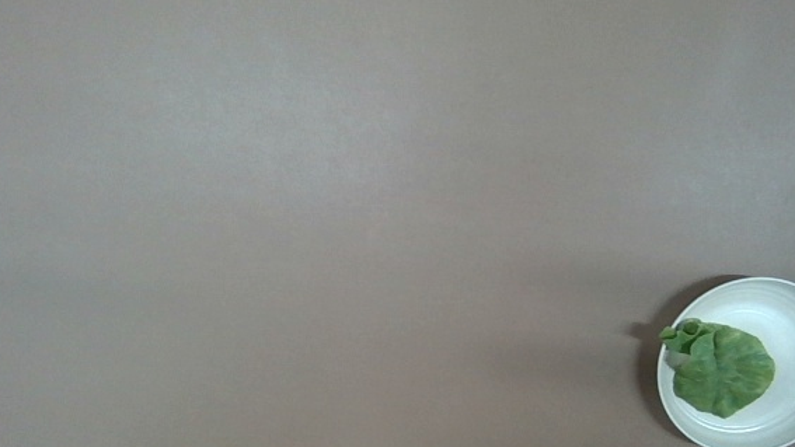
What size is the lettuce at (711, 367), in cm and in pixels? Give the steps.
True size ≈ 10.7 cm
Edges: (672, 354), (768, 386)
Size in the image = sqrt((768 - 672)^2 + (386 - 354)^2) = 101 px
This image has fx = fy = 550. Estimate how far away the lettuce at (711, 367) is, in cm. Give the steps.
Distance = focal length * true size / size in the image = 550 * 10.7 / 101 = 58.3 cm
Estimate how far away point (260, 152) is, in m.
0.585
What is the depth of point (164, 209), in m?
0.600
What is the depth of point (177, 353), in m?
0.629
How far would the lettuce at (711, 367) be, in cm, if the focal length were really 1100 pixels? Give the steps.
Distance = focal length * true size / size in the image = 1100 * 10.7 / 101 = 116.5 cm
